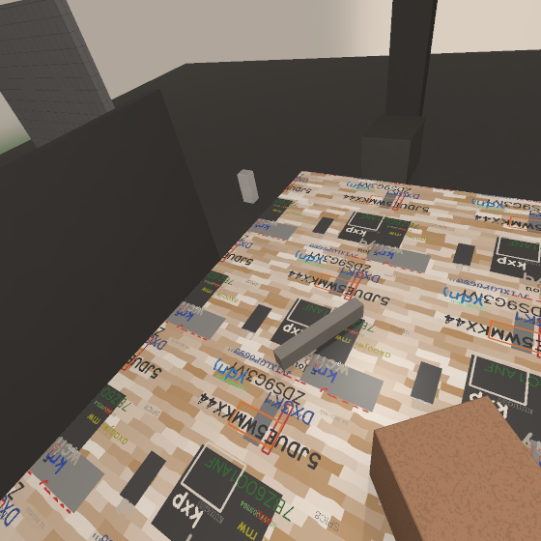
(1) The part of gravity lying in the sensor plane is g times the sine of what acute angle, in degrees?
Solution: 47 deg
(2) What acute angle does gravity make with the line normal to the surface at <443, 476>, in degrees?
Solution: 0 deg
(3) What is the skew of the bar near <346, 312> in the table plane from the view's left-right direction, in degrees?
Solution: 33 deg
